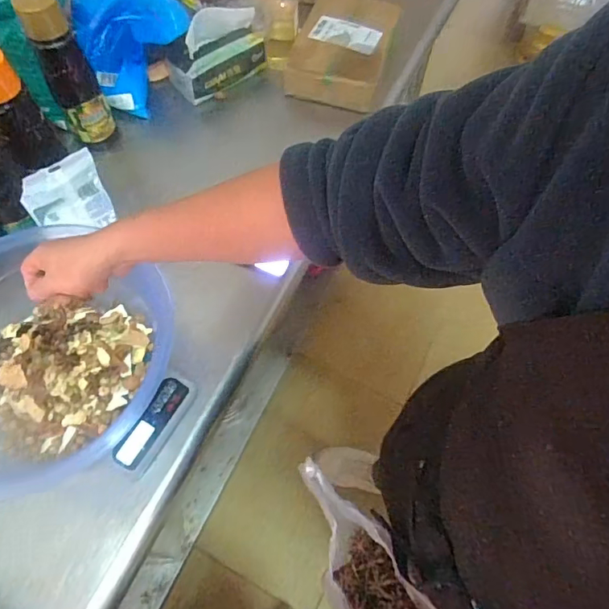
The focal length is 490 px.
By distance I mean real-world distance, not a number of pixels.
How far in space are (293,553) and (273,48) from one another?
1139 millimetres

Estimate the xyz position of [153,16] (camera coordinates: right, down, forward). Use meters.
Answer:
(-0.249, -0.475, 0.772)

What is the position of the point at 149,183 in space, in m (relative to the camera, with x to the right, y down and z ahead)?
(-0.278, -0.217, 0.857)

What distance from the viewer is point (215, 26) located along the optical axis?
2.559 feet

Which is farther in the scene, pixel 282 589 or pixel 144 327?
pixel 282 589

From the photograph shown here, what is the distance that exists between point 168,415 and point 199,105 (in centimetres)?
55.0

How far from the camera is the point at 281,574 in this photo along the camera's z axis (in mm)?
1204

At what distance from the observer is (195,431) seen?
64.2 centimetres

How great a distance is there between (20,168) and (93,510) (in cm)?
44.5

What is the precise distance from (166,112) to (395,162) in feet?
2.183

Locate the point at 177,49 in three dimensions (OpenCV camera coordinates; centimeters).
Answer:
(-21.2, -42.6, 78.7)

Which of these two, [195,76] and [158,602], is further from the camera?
[158,602]

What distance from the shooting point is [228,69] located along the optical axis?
83.4 cm

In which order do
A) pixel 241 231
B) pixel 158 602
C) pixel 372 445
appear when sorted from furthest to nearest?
1. pixel 372 445
2. pixel 158 602
3. pixel 241 231

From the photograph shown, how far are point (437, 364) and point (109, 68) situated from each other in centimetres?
107.8

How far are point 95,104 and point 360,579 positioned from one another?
29.47 inches

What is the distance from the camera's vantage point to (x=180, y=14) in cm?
79.7

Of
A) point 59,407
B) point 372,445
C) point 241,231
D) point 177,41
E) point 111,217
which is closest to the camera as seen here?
point 241,231

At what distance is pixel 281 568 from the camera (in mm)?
1213

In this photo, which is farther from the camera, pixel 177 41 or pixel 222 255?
pixel 177 41

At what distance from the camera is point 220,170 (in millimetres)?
901

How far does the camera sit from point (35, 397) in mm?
562

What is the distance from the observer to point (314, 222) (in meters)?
0.385
